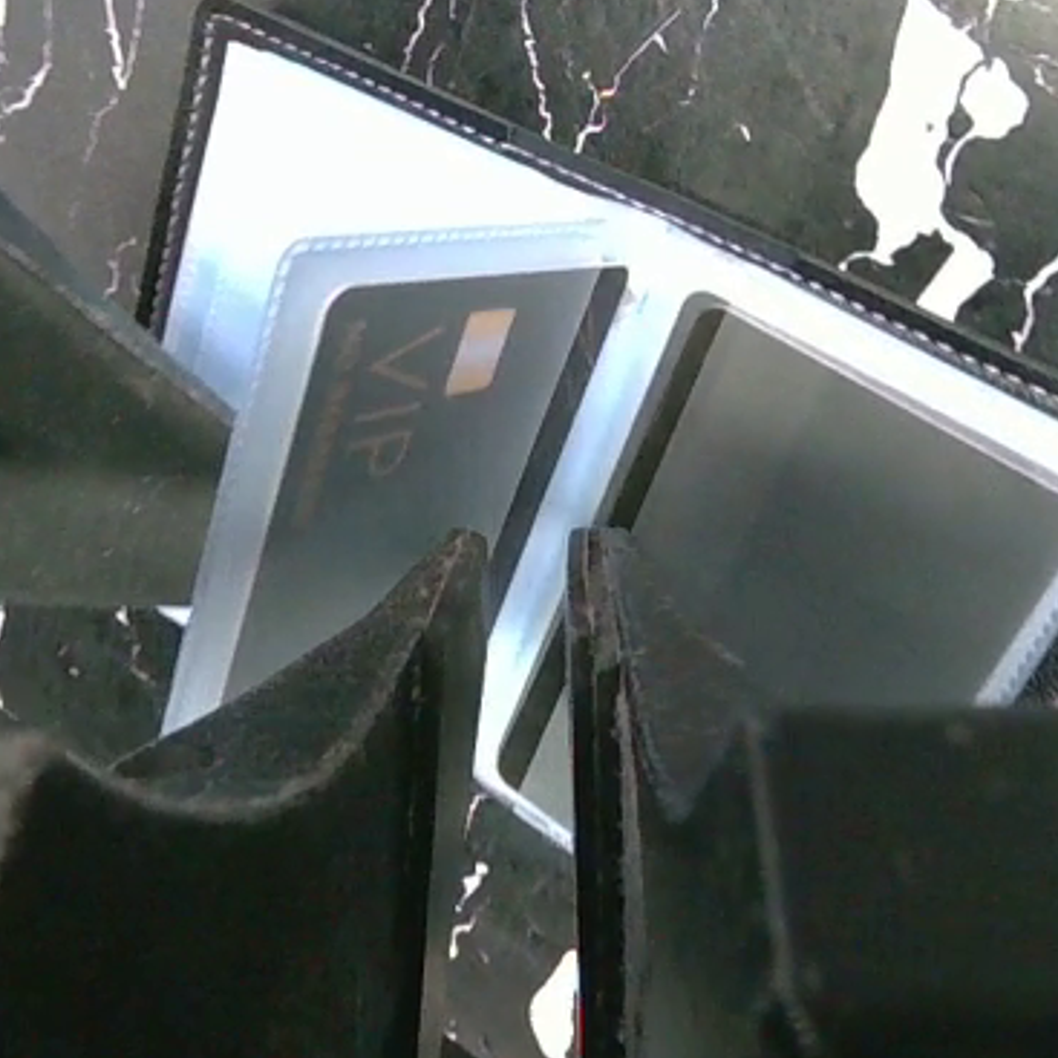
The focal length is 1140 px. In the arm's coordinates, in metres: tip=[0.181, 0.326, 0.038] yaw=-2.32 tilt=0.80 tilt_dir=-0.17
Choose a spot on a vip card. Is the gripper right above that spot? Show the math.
Vip card: pixel (407, 454)
Going straight down, the gripper lands at: (579, 516)
Gap right in the picture ≈ -0.008 m
Gap up in the picture ≈ 0.014 m
Picture right, in the arm's axes = (cos(yaw), sin(yaw)) = (cos(-2.32), sin(-2.32)) = (-0.681, -0.732)
Picture up, in the arm's axes = (-sin(yaw), cos(yaw)) = (0.732, -0.681)
Move = gap right · picture right + gap up · picture up = -0.008 · (-0.681, -0.732) + 0.014 · (0.732, -0.681) = (0.016, -0.004) m
New position = tip + move = (0.181, 0.326) + (0.016, -0.004) = (0.197, 0.322) m
Length of the move = √(0.016² + (-0.004)²) = 0.016 m
Lined up (within 0.02 m)? 0.016 < 0.02, so yes
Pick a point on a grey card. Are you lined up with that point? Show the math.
Grey card: pixel (860, 540)
Going straight down, the gripper lands at: (579, 516)
Gap right in the picture ≈ 0.040 m
Gap up in the picture ≈ 0.003 m
Picture right, in the arm's axes = (cos(yaw), sin(yaw)) = (cos(-2.32), sin(-2.32)) = (-0.681, -0.732)
Picture up, in the arm's axes = (-sin(yaw), cos(yaw)) = (0.732, -0.681)
Move = gap right · picture right + gap up · picture up = 0.040 · (-0.681, -0.732) + 0.003 · (0.732, -0.681) = (-0.025, -0.031) m
New position = tip + move = (0.181, 0.326) + (-0.025, -0.031) = (0.156, 0.295) m
Length of the move = √((-0.025)² + (-0.031)²) = 0.040 m
Lined up (within 0.02 m)? 0.040 ≥ 0.02, so no
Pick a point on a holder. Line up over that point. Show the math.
Holder: pixel (283, 151)
Going straight down, the gripper lands at: (579, 516)
Gap right in the picture ≈ -0.048 m
Gap up in the picture ≈ 0.050 m
Picture right, in the arm's axes = (cos(yaw), sin(yaw)) = (cos(-2.32), sin(-2.32)) = (-0.681, -0.732)
Picture up, in the arm's axes = (-sin(yaw), cos(yaw)) = (0.732, -0.681)
Move = gap right · picture right + gap up · picture up = -0.048 · (-0.681, -0.732) + 0.050 · (0.732, -0.681) = (0.069, 0.001) m
New position = tip + move = (0.181, 0.326) + (0.069, 0.001) = (0.250, 0.327) m
Length of the move = √(0.069² + 0.001²) = 0.069 m
Lined up before moving (within 0.02 m)? 0.069 ≥ 0.02, so no
